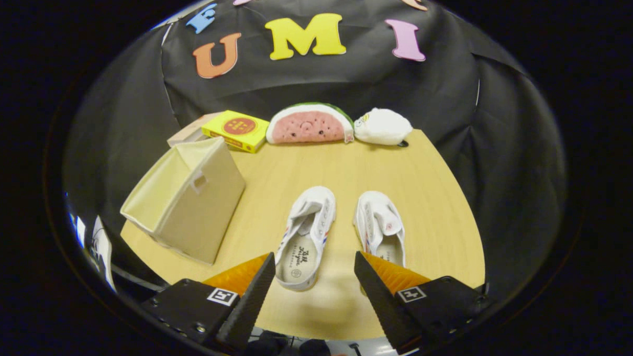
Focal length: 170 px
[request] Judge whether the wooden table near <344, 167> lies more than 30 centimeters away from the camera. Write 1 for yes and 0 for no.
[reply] 1
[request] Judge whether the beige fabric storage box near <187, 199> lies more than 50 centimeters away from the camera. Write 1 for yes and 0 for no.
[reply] 0
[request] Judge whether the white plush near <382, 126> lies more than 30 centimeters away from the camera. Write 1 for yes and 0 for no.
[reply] 1
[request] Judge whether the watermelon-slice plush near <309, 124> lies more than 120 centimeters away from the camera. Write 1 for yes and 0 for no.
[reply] 0
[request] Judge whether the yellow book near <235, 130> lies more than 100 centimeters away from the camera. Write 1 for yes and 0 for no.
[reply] 0
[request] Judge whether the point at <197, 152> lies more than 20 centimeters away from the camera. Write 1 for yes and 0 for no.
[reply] 1
